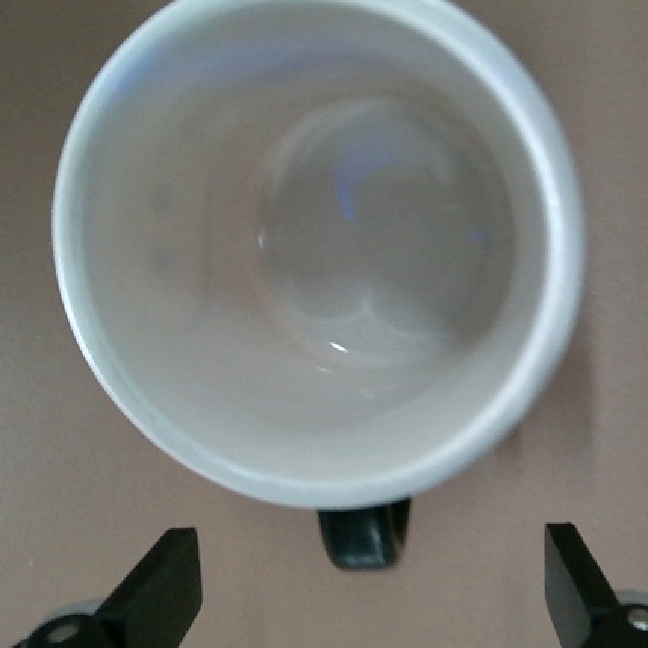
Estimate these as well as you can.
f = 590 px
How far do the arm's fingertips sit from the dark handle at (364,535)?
26 millimeters.
